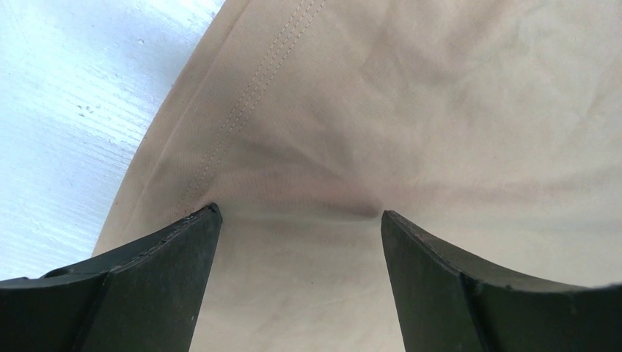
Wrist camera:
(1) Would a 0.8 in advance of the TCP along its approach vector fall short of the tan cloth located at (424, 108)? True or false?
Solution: true
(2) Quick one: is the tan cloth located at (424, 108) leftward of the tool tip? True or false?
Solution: false
